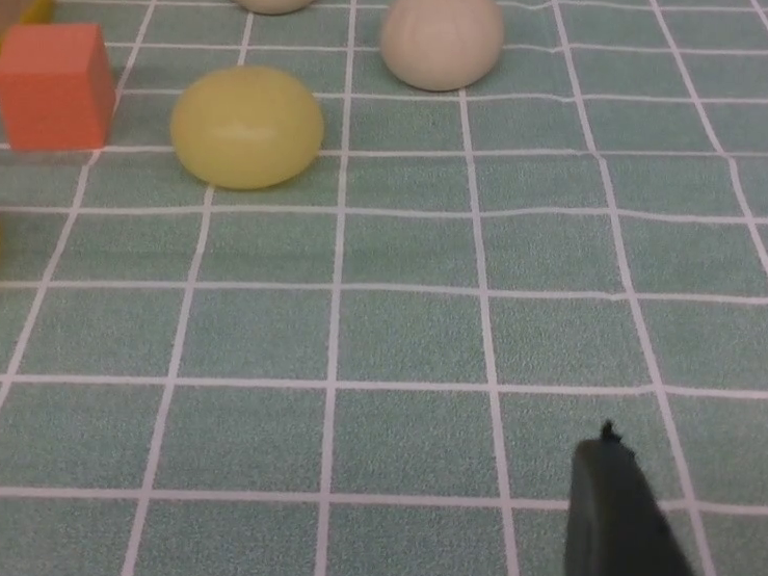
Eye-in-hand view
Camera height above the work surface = 22cm.
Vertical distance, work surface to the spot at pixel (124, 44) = 0cm.
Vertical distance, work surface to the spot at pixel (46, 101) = 2cm.
